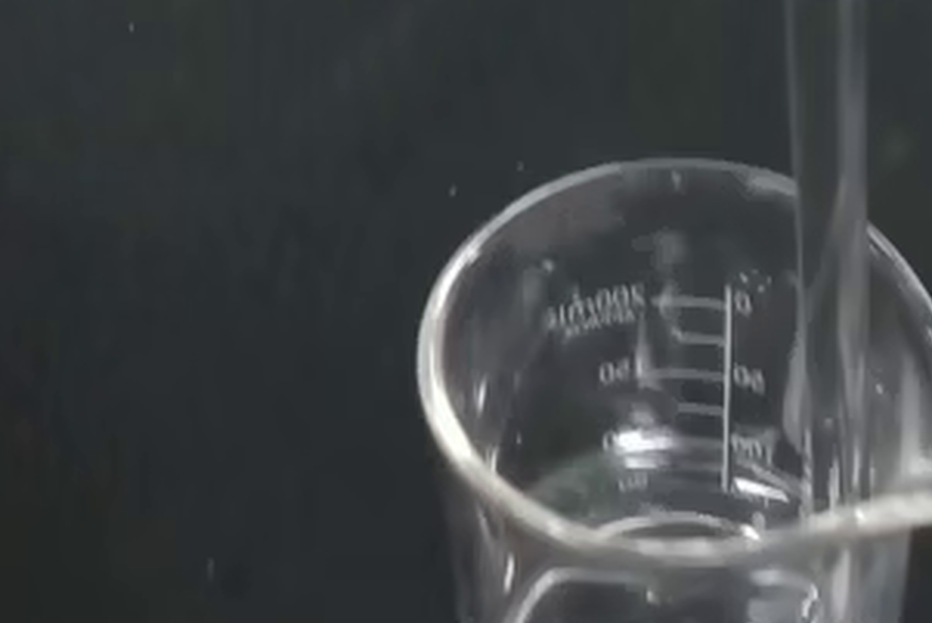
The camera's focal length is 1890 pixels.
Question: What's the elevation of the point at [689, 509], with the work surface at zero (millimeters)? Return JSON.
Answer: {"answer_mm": 28}

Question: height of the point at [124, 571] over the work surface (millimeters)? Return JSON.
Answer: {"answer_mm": 0}

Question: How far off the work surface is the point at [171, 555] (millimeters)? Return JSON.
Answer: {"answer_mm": 0}

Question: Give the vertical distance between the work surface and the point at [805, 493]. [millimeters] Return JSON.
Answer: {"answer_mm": 39}

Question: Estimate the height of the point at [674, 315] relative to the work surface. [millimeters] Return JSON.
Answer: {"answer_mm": 71}

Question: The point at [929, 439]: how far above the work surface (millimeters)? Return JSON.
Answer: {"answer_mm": 89}

